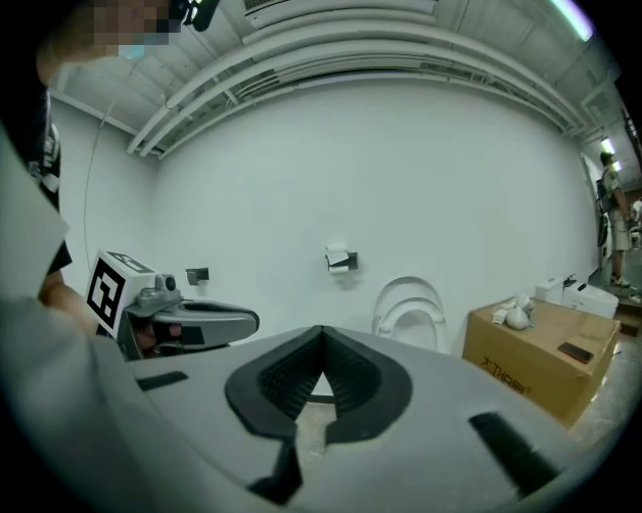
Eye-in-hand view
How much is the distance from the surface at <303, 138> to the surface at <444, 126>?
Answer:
106.0 cm
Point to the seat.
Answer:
<411, 306>
